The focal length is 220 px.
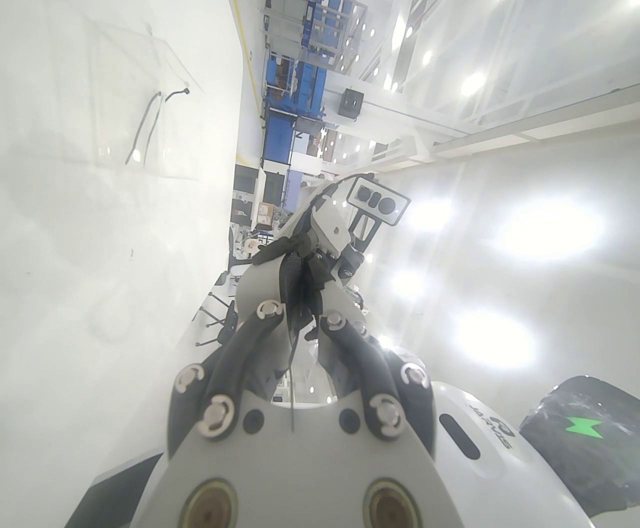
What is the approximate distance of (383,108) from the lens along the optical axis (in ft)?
15.989

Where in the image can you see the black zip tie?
(292, 400)

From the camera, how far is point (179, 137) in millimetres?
301

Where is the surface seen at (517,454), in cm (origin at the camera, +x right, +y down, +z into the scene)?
(31.1, 28.6, 33.1)

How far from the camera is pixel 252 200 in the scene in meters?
2.154

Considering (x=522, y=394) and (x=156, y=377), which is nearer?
(x=156, y=377)

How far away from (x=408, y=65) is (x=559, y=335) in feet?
18.865

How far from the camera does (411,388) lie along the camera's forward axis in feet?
0.231

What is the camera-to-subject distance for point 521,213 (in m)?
3.446

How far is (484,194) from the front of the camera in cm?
395.7

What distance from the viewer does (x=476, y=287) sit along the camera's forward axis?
3.832 metres

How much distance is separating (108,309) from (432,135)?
6.275 metres

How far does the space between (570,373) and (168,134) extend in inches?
179.10

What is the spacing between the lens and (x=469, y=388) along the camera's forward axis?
144.65 inches

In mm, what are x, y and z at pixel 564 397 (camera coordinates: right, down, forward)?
(537, 283, 466)

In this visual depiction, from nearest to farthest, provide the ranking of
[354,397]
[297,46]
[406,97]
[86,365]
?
1. [354,397]
2. [86,365]
3. [297,46]
4. [406,97]

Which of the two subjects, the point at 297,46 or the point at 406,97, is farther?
the point at 406,97

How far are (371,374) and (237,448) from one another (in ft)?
0.138
